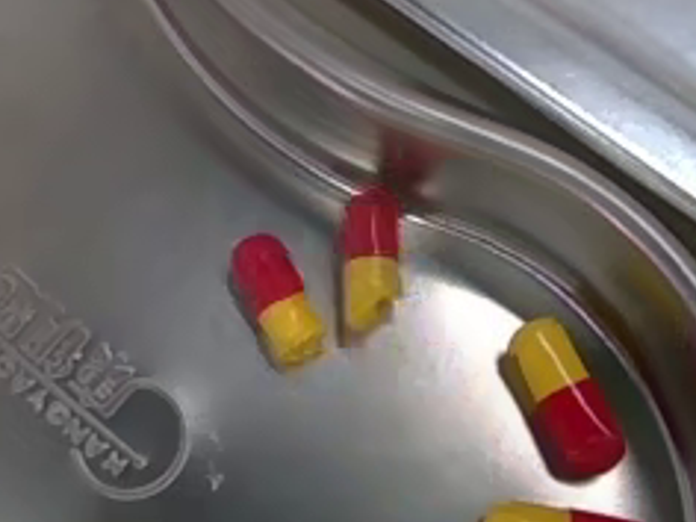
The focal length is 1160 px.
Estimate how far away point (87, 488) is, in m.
0.147
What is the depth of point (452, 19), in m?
0.136
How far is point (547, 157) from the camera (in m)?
0.133
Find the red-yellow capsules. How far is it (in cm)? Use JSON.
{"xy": [555, 396], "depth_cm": 14.0}
